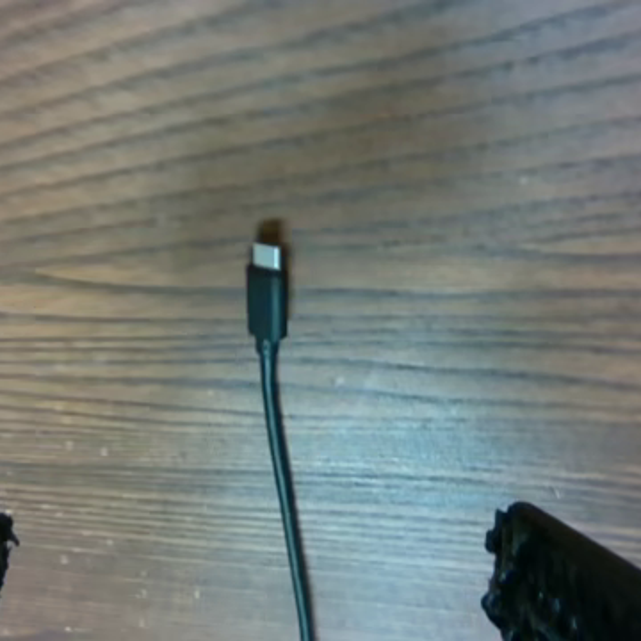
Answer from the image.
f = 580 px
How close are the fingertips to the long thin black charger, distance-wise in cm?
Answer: 7.8 cm
